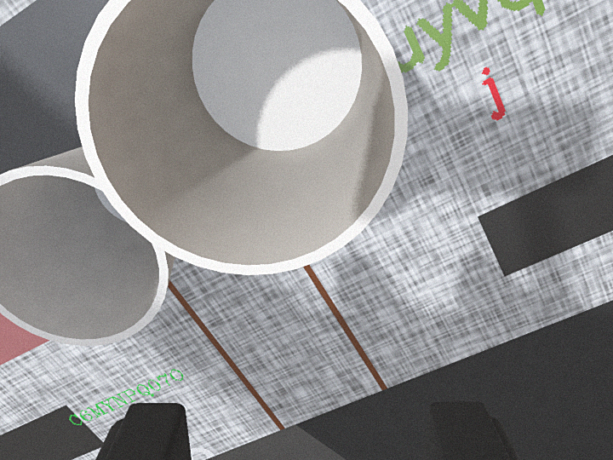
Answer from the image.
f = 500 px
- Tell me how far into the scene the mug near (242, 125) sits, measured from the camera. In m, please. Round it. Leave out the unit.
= 0.22
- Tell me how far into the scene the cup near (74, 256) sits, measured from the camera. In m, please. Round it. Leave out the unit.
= 0.21
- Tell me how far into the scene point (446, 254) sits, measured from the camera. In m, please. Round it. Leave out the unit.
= 0.25
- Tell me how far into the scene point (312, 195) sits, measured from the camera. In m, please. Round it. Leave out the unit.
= 0.17
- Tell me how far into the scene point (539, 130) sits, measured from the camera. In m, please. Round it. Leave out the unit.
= 0.22
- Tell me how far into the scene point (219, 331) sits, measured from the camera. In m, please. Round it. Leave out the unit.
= 0.28
